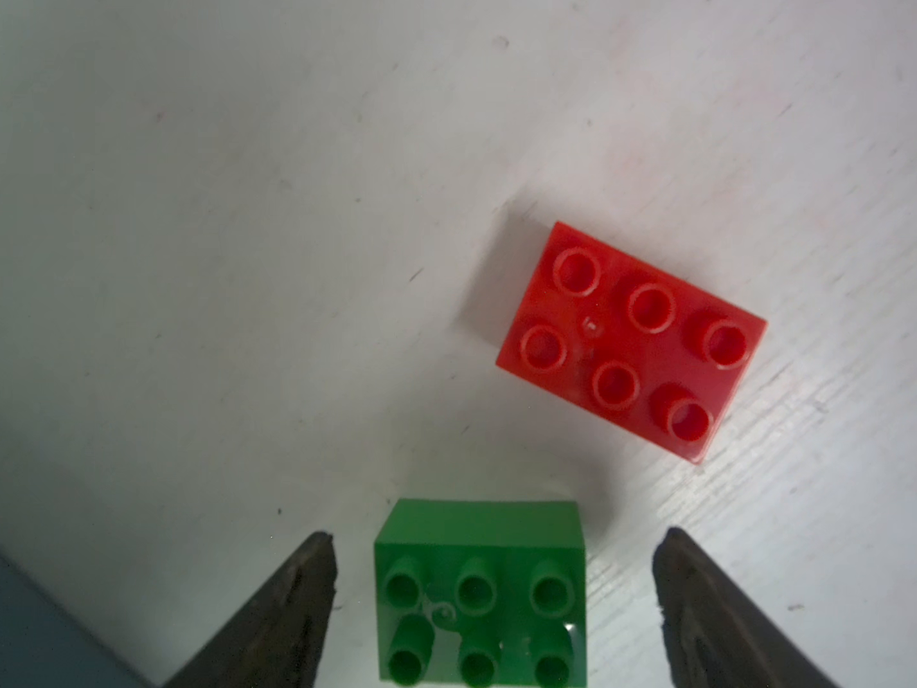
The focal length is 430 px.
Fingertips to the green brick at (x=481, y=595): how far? 0.009 metres.
